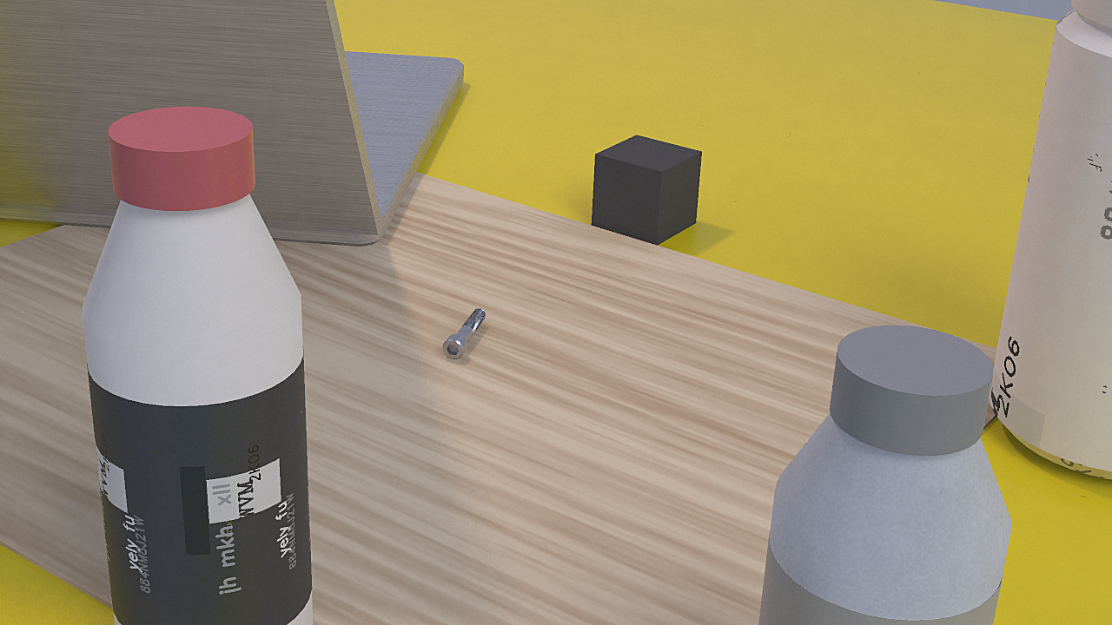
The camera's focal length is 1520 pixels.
What distance separates the bottle at pixel (x=892, y=492) from the camera?
Answer: 29.1 cm
How much farther off is the bolt at pixel (x=463, y=335) than point (x=825, y=476)?
Answer: 23.0 cm
Estimate the true distance between the bottle at pixel (x=892, y=492) and the block at pixel (x=645, y=188).
Answer: 34.2 cm
